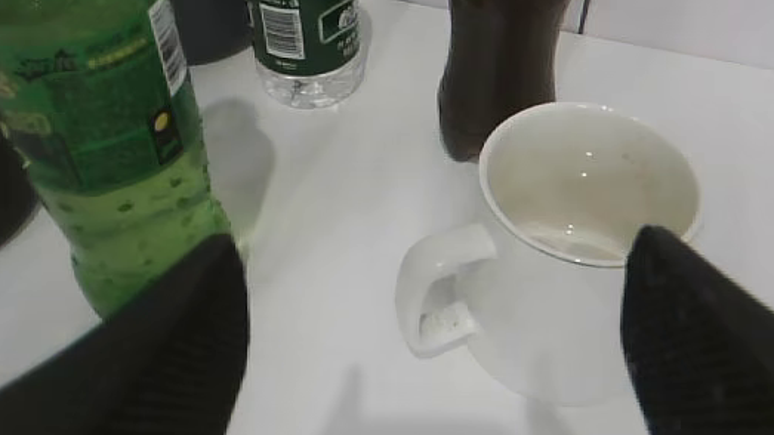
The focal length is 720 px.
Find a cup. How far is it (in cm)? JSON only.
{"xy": [521, 286], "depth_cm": 23.3}
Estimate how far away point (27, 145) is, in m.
0.228
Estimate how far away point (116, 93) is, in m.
0.224
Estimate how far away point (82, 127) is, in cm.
22.5
